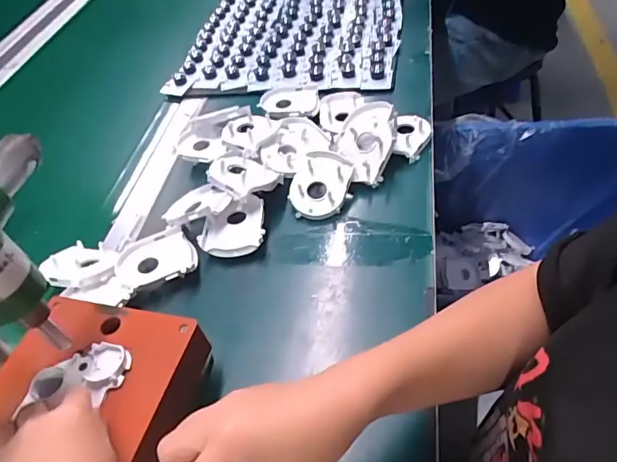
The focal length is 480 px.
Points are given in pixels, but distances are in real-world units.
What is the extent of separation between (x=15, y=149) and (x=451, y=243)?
78.0 centimetres

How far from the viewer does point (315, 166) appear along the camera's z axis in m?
0.566

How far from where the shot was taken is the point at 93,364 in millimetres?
384

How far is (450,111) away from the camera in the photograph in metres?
1.104

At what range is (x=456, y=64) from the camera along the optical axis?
3.366 feet

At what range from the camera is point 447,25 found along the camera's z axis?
927mm

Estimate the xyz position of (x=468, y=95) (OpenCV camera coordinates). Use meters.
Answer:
(0.368, -0.310, 1.105)

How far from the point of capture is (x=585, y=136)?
0.802 m

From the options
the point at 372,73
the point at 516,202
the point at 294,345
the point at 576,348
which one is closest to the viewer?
the point at 576,348

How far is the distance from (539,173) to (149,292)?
2.306 feet

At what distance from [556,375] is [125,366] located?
30.5cm

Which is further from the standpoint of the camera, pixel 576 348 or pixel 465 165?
pixel 465 165

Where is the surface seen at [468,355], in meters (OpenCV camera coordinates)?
(0.109, 0.085, 0.323)

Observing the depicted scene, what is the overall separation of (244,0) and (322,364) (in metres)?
0.752

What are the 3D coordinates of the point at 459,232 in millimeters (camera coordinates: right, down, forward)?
(302, 3, 953)

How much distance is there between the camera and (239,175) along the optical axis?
0.555 metres

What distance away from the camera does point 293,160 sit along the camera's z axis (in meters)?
0.586

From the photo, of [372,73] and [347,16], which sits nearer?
[372,73]

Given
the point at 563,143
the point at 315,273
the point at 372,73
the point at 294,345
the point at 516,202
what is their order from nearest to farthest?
1. the point at 294,345
2. the point at 315,273
3. the point at 372,73
4. the point at 563,143
5. the point at 516,202

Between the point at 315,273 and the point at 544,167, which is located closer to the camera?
the point at 315,273

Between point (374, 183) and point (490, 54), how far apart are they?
65.2 centimetres

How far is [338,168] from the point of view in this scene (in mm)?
551

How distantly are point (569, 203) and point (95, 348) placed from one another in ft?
2.773
